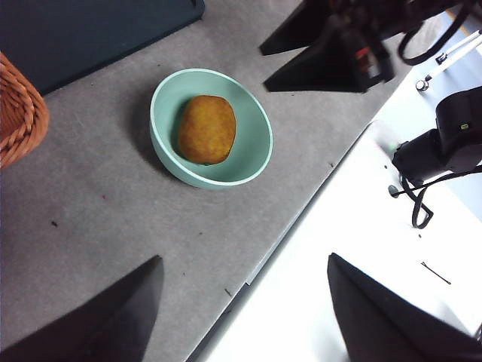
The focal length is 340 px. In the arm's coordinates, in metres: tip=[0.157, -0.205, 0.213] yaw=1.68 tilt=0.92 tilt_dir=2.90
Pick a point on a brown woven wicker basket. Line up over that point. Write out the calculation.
Brown woven wicker basket: pixel (24, 112)
Going straight down, the gripper lands at: (149, 320)
Offset right in the picture ≈ -0.112 m
Offset up in the picture ≈ 0.121 m
Picture right, in the arm's axes = (cos(yaw), sin(yaw)) = (cos(1.68), sin(1.68)) = (-0.109, 0.994)
Picture up, in the arm's axes = (-sin(yaw), cos(yaw)) = (-0.994, -0.109)
Move = offset right · picture right + offset up · picture up = -0.112 · (-0.109, 0.994) + 0.121 · (-0.994, -0.109) = (-0.108, -0.125) m
New position = tip + move = (0.157, -0.205) + (-0.108, -0.125) = (0.049, -0.330) m
Length of the move = √((-0.108)² + (-0.125)²) = 0.165 m
Already lined up (within 0.02 m)? 0.165 ≥ 0.02, so no
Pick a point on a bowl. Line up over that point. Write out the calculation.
Bowl: pixel (246, 161)
Going straight down, the gripper lands at: (149, 320)
Offset right in the picture ≈ 0.070 m
Offset up in the picture ≈ 0.147 m
Picture right, in the arm's axes = (cos(yaw), sin(yaw)) = (cos(1.68), sin(1.68)) = (-0.109, 0.994)
Picture up, in the arm's axes = (-sin(yaw), cos(yaw)) = (-0.994, -0.109)
Move = offset right · picture right + offset up · picture up = 0.070 · (-0.109, 0.994) + 0.147 · (-0.994, -0.109) = (-0.154, 0.054) m
New position = tip + move = (0.157, -0.205) + (-0.154, 0.054) = (0.003, -0.151) m
Length of the move = √((-0.154)² + 0.054²) = 0.163 m
Already lined up (within 0.02 m)? 0.163 ≥ 0.02, so no
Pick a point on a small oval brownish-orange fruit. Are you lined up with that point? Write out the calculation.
Small oval brownish-orange fruit: pixel (206, 133)
Going straight down, the gripper lands at: (149, 320)
Offset right in the picture ≈ 0.023 m
Offset up in the picture ≈ 0.158 m
Picture right, in the arm's axes = (cos(yaw), sin(yaw)) = (cos(1.68), sin(1.68)) = (-0.109, 0.994)
Picture up, in the arm's axes = (-sin(yaw), cos(yaw)) = (-0.994, -0.109)
Move = offset right · picture right + offset up · picture up = 0.023 · (-0.109, 0.994) + 0.158 · (-0.994, -0.109) = (-0.160, 0.006) m
New position = tip + move = (0.157, -0.205) + (-0.160, 0.006) = (-0.003, -0.199) m
Length of the move = √((-0.160)² + 0.006²) = 0.160 m
Lined up (within 0.02 m)? 0.160 ≥ 0.02, so no
